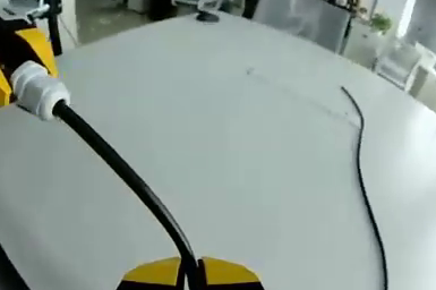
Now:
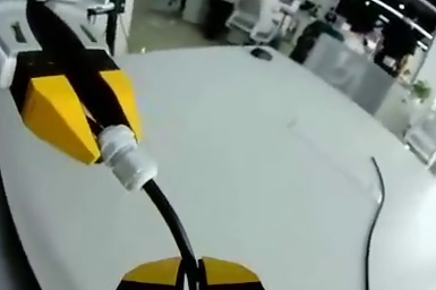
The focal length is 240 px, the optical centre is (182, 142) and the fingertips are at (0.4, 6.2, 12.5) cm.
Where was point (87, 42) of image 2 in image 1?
[6, 16]
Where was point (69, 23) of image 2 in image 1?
out of view
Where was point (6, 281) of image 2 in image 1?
out of view
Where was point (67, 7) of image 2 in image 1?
out of view
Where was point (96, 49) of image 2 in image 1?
[14, 19]
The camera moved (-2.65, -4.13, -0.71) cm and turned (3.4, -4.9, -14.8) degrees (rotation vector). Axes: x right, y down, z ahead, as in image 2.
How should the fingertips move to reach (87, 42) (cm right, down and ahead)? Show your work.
In image 1: (6, 16)
Lens distortion: too large to triangulate
Depth by eye ≈ 13.3 cm
Right of the camera ≈ -6.0 cm
Down from the camera ≈ -6.3 cm
From the fingertips = (right, down, depth) - fingertips = (-6.0, -6.3, 13.3) - (0.4, 6.2, 12.5) = (-6.4, -12.5, 0.8) cm
Between the fingers? no
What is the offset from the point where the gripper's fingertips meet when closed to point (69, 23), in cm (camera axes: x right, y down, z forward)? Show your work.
In image 1: out of view, so can't triangulate
Depth by eye ≈ 13.2 cm
Right of the camera ≈ -7.5 cm
Down from the camera ≈ -7.9 cm
From the fingertips = (right, down, depth) - fingertips = (-7.5, -7.9, 13.2) - (0.4, 6.2, 12.5) = (-7.9, -14.1, 0.7) cm
Between the fingers? no
